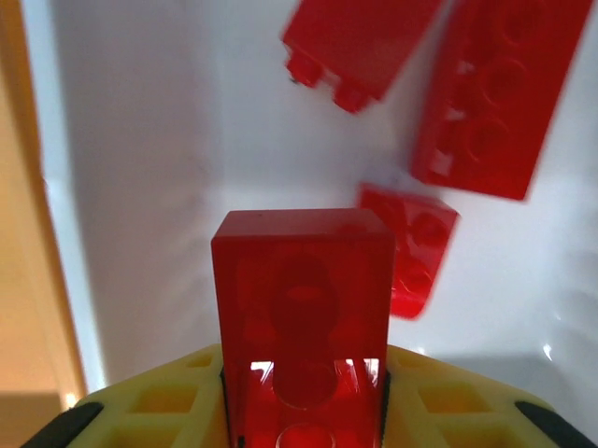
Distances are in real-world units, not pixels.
Straight-line distance, pixel (545, 217) to pixel (584, 63)? approx. 5.2 centimeters
Straight-line distance, pixel (306, 340) to pixel (520, 123)? approx. 8.7 centimeters
Straight-line distance, pixel (404, 117) to pixel (161, 312)? approx. 12.2 centimeters
Depth to pixel (584, 63), please. approx. 11.9 centimeters
What distance is pixel (545, 217) from the camera at? approx. 13.3 centimeters
which one is more distant pixel (192, 247) or pixel (306, 340) pixel (192, 247)
In this image, which is closer: pixel (520, 123) or pixel (404, 117)? pixel (520, 123)
